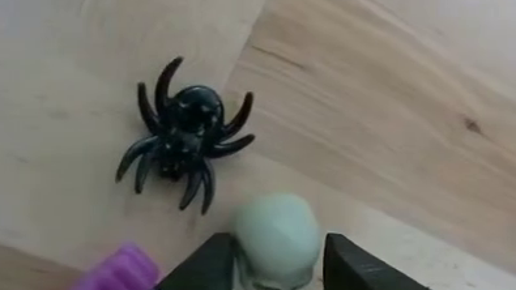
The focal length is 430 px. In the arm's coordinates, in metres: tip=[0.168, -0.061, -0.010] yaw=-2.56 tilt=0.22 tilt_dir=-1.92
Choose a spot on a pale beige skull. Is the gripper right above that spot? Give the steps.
Pale beige skull: pixel (274, 254)
Spot straight below the gripper: (285, 260)
Gap right in the picture: about -0.004 m
Gap up in the picture: about 0.004 m
Picture right, in the arm's axes = (cos(yaw), sin(yaw)) = (cos(-2.56), sin(-2.56)) = (-0.836, -0.549)
Picture up, in the arm's axes = (-sin(yaw), cos(yaw)) = (0.549, -0.836)
Move = gap right * picture right + gap up * picture up = -0.004 * (-0.836, -0.549) + 0.004 * (0.549, -0.836) = (0.006, -0.001) m
Goal = tip + move = (0.168, -0.061) + (0.006, -0.001) = (0.174, -0.062) m
Distance to move = sqrt(0.006^2 + (-0.001)^2) = 0.006 m
Lined up (within 0.02 m)? 0.006 < 0.02, so yes
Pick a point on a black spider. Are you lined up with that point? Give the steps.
Black spider: pixel (186, 131)
Spot straight below the gripper: (285, 260)
Gap right in the picture: about -0.024 m
Gap up in the picture: about 0.033 m
Picture right, in the arm's axes = (cos(yaw), sin(yaw)) = (cos(-2.56), sin(-2.56)) = (-0.836, -0.549)
Picture up, in the arm's axes = (-sin(yaw), cos(yaw)) = (0.549, -0.836)
Move = gap right * picture right + gap up * picture up = -0.024 * (-0.836, -0.549) + 0.033 * (0.549, -0.836) = (0.038, -0.014) m
Goal = tip + move = (0.168, -0.061) + (0.038, -0.014) = (0.206, -0.075) m
Distance to move = sqrt(0.038^2 + (-0.014)^2) = 0.040 m
Lined up (within 0.02 m)? 0.040 >= 0.02, so no
